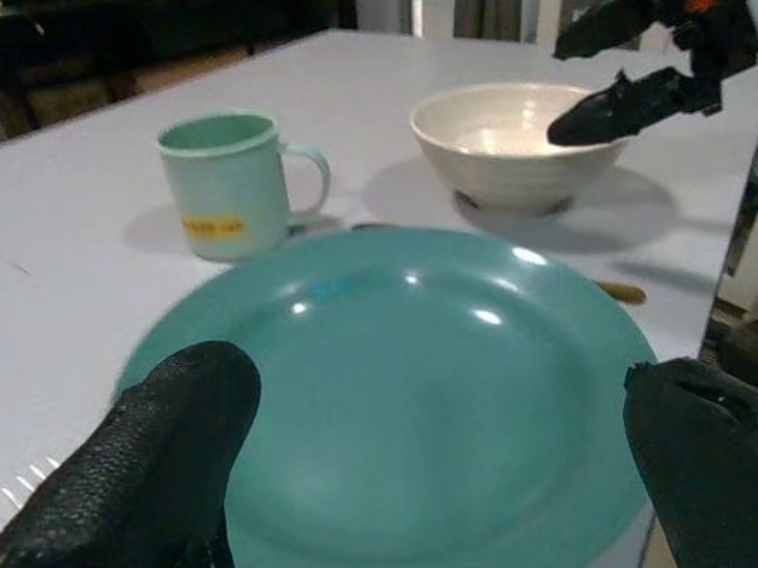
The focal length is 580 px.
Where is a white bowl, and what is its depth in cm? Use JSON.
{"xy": [482, 134], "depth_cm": 47.2}
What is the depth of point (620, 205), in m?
0.42
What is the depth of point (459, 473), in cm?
23.1
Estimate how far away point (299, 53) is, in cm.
86.3
